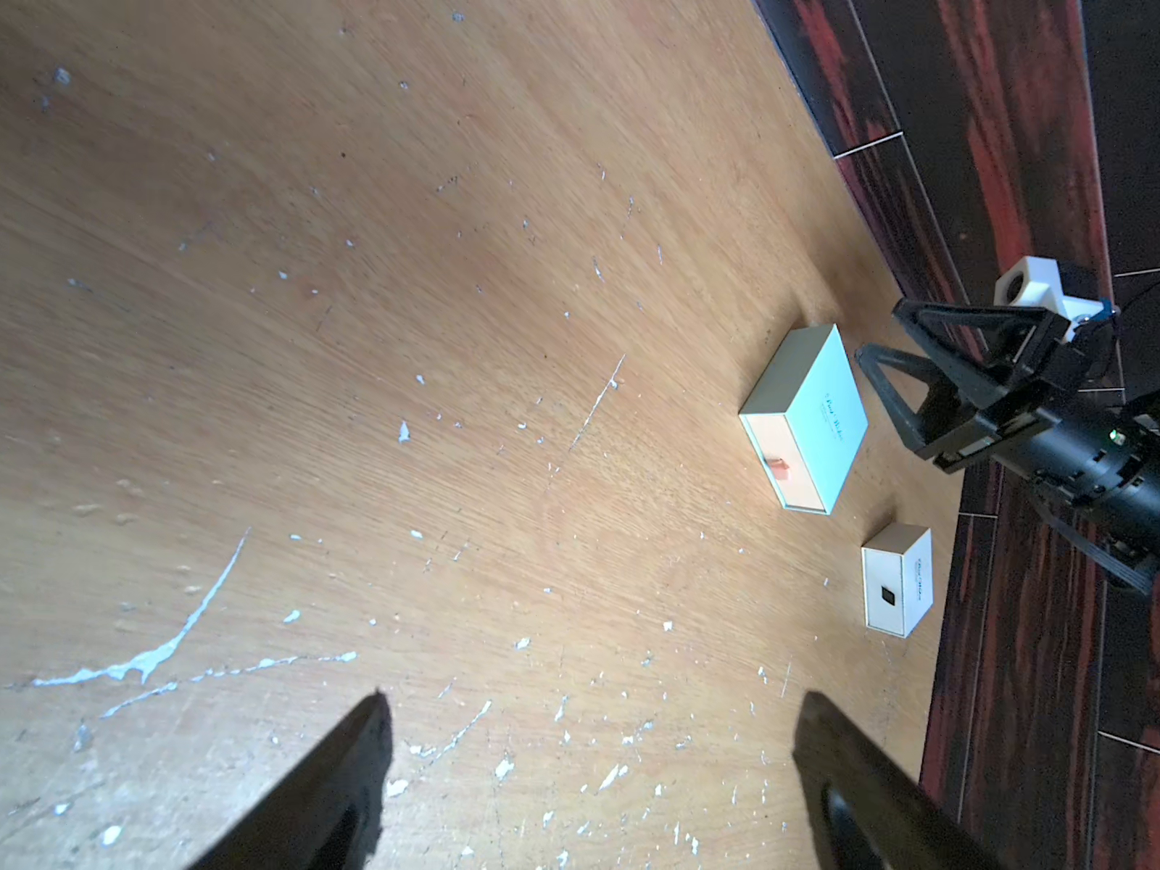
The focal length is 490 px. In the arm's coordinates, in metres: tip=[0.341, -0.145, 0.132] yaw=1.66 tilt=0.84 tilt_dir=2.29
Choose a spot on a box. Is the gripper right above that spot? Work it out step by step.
Box: at (800, 415)
Going straight down, the gripper lands at: (359, 573)
Error right in the picture ≈ 0.269 m
Error up in the picture ≈ 0.059 m
Picture right, in the arm's axes = (cos(yaw), sin(yaw)) = (cos(1.66), sin(1.66)) = (-0.089, 0.996)
Picture up, in the arm's axes = (-sin(yaw), cos(yaw)) = (-0.996, -0.089)
Move = error right · picture right + error up · picture up = 0.269 · (-0.089, 0.996) + 0.059 · (-0.996, -0.089) = (-0.083, 0.263) m
Target = tip + move = (0.341, -0.145) + (-0.083, 0.263) = (0.258, 0.118) m
Length of the move = √((-0.083)² + 0.263²) = 0.276 m
Lined up (within 0.02 m)? 0.276 ≥ 0.02, so no
